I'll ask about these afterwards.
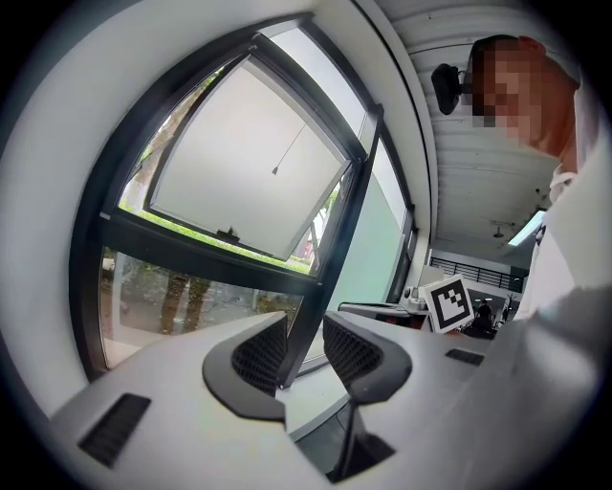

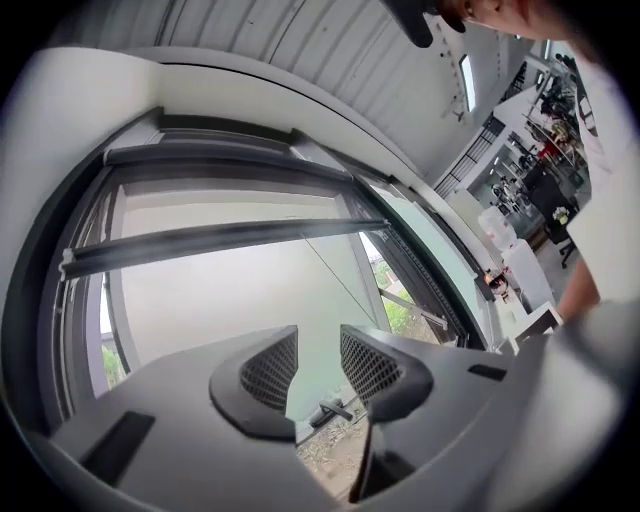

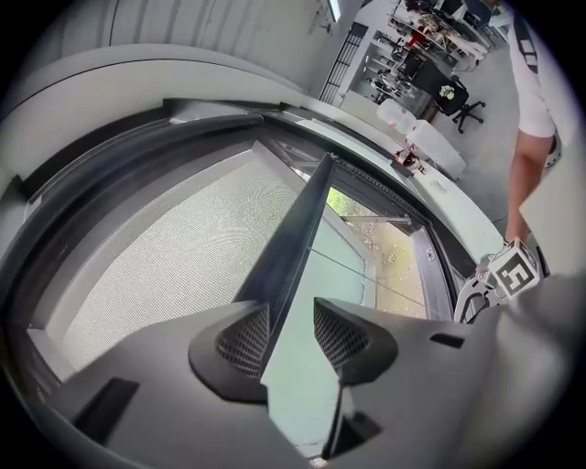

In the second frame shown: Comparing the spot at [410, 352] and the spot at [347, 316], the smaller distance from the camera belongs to the spot at [410, 352].
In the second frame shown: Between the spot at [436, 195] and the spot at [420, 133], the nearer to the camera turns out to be the spot at [420, 133].
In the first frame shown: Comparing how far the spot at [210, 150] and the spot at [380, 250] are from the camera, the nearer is the spot at [210, 150].
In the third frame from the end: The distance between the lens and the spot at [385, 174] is 134 centimeters.
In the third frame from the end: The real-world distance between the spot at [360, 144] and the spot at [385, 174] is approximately 85 centimeters.
